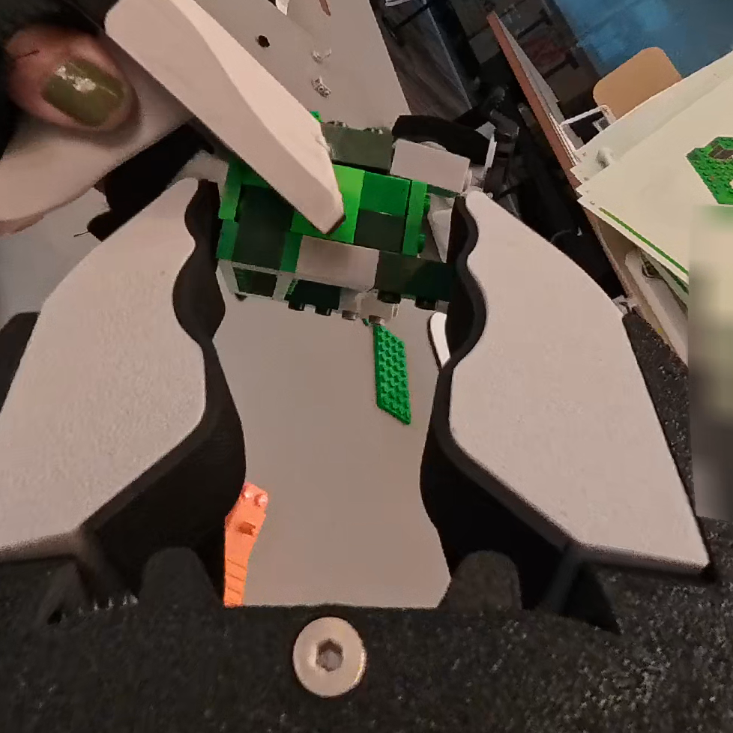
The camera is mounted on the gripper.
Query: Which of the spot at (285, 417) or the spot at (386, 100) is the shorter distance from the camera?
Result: the spot at (285, 417)
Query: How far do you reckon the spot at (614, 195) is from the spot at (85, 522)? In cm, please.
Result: 40 cm
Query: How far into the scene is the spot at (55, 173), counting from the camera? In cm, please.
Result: 11 cm
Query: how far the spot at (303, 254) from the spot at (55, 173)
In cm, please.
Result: 5 cm
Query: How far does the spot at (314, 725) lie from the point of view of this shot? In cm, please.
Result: 5 cm
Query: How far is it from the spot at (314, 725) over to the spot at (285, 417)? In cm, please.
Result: 27 cm
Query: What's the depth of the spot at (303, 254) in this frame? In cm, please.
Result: 12 cm
